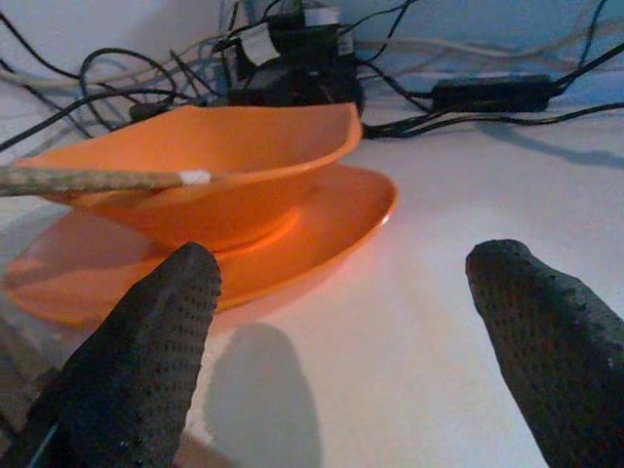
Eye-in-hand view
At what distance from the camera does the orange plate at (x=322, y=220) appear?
It's roughly 9.8in from the lens.
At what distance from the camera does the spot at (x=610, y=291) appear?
It's roughly 7.0in from the lens.
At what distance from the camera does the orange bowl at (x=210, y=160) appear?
It's roughly 12.1in from the lens.
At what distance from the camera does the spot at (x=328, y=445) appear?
It's roughly 5.2in from the lens.
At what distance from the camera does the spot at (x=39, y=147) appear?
It's roughly 17.3in from the lens.
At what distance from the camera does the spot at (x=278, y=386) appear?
It's roughly 6.1in from the lens.
